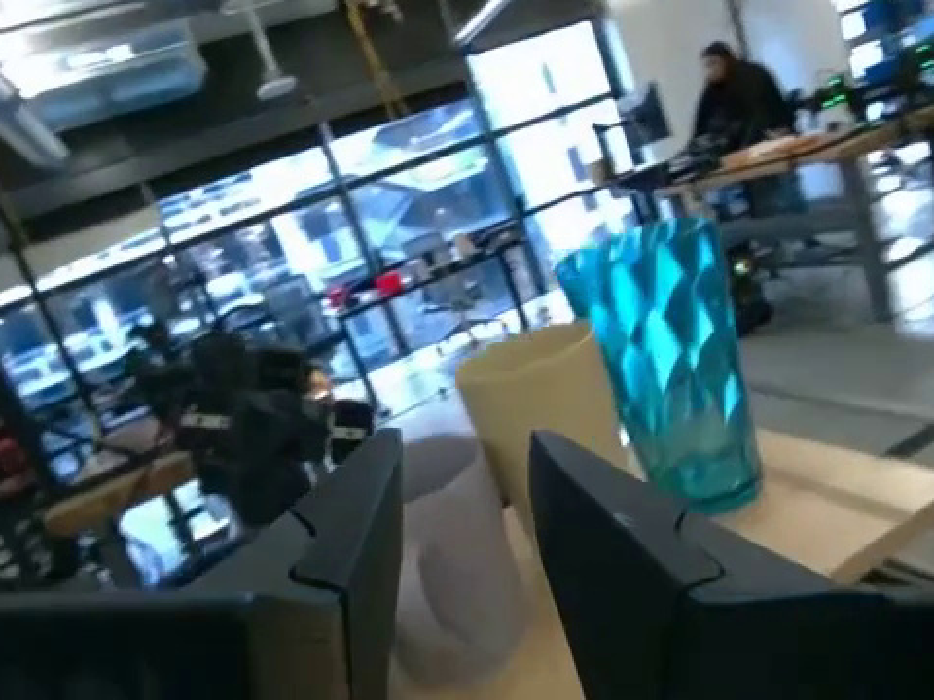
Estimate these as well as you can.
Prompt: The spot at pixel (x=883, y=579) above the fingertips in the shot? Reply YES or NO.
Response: NO.

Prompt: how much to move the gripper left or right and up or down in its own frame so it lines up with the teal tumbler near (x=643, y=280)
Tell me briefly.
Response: The gripper should go 4.0 inches right and 1.0 inches down.

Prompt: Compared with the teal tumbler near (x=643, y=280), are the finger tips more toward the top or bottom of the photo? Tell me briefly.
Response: The finger tips are closer to the bottom edge than the teal tumbler near (x=643, y=280).

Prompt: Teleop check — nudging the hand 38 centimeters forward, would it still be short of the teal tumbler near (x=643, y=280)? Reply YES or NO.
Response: NO

